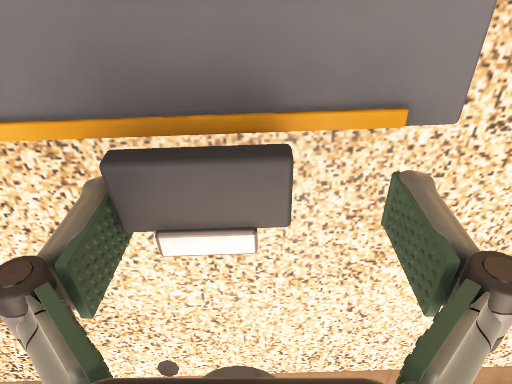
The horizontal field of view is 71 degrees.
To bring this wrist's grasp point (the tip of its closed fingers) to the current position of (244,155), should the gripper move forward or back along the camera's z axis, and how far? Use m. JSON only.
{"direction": "back", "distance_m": 0.027}

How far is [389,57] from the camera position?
111 millimetres

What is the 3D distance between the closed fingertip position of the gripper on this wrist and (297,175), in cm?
6.8

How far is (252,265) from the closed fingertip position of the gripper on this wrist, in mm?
114

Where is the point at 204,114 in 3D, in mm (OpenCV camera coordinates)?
(-17, -26, 121)

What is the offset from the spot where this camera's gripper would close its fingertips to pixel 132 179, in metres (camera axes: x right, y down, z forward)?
(-0.039, -0.006, -0.025)

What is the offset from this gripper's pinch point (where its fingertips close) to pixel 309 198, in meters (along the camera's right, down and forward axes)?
(0.031, 0.001, 0.072)

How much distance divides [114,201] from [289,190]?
0.057 meters

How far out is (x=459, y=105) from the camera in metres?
0.121

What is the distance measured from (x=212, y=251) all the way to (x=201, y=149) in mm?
38

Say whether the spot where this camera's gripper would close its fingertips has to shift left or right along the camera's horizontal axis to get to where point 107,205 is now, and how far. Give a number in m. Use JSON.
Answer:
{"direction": "left", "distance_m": 0.050}

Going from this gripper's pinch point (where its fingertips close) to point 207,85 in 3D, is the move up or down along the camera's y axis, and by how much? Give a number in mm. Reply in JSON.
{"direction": "up", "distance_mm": 37}

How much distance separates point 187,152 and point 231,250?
3.9 centimetres

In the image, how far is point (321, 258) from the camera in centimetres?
23.7

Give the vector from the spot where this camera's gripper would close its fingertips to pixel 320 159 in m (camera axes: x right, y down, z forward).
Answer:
(0.034, -0.020, 0.057)

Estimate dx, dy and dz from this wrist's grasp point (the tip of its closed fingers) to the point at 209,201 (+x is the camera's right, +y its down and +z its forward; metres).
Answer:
(-0.016, 0.001, -0.019)

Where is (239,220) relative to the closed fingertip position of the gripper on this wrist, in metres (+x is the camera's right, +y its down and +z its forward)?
(-0.006, 0.007, -0.014)

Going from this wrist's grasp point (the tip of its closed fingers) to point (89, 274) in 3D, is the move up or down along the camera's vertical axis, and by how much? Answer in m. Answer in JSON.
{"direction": "down", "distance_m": 0.022}

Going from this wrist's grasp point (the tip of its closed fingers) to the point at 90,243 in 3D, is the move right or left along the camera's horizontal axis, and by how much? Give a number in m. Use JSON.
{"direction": "left", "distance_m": 0.050}

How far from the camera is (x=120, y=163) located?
0.356ft
